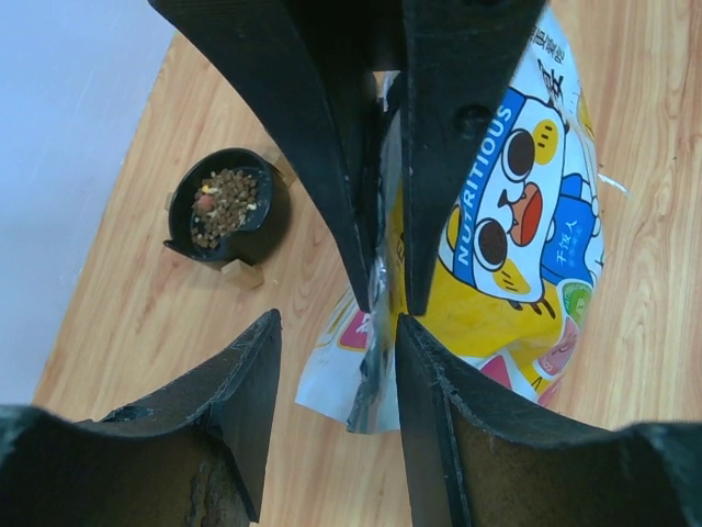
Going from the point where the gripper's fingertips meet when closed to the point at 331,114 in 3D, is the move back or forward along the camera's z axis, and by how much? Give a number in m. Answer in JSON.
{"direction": "back", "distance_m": 0.053}

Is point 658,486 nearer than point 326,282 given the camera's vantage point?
Yes

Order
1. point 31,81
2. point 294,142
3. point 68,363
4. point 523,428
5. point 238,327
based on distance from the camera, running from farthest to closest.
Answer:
1. point 68,363
2. point 31,81
3. point 238,327
4. point 294,142
5. point 523,428

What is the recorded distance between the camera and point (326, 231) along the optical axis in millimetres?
492

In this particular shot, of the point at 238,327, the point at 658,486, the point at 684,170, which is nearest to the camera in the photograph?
the point at 658,486

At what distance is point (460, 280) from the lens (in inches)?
8.34

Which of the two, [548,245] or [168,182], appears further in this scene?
[168,182]

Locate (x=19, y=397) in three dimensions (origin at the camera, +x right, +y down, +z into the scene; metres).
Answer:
(-0.402, 0.163, 0.560)

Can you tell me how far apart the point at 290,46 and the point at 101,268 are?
60.4 centimetres

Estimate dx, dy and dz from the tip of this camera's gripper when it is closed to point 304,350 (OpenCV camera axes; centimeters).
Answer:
(-4.1, 6.6, 31.0)

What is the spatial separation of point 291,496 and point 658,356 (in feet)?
1.056

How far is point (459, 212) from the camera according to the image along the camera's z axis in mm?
217

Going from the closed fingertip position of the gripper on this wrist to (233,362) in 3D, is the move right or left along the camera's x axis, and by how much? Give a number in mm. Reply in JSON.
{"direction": "left", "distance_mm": 21}

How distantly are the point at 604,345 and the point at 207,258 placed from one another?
0.360m

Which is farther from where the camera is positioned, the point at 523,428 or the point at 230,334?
the point at 230,334

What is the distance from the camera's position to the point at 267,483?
1.417 feet

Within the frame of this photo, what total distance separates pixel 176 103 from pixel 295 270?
32.6cm

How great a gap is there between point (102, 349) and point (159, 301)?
0.094 m

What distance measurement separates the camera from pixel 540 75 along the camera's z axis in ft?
0.834

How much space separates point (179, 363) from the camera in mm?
507

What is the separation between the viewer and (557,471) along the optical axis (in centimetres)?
4.4

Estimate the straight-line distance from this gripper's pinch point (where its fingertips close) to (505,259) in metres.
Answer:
0.118

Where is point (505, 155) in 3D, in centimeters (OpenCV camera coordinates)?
(7.6, -5.3, 23.5)

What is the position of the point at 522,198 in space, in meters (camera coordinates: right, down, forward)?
(0.088, -0.033, 0.245)

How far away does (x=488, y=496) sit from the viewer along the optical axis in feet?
0.190

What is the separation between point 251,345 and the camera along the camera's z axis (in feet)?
0.376

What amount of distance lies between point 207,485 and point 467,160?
81 millimetres
